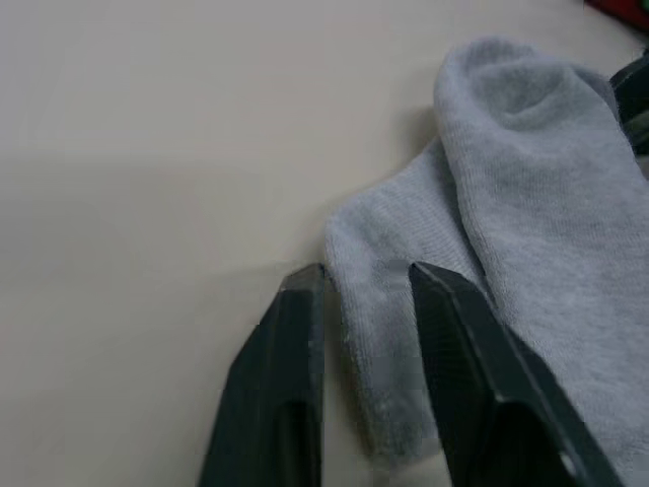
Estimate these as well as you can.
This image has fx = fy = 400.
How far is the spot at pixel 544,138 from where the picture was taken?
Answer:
Around 14.5 cm.
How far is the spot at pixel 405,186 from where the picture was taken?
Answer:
Around 12.5 cm.
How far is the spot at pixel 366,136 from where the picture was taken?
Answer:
Around 14.8 cm.
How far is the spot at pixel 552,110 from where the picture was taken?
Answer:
Around 15.1 cm.
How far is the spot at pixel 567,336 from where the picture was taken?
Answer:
Around 11.1 cm.
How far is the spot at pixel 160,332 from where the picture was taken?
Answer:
Around 9.4 cm.
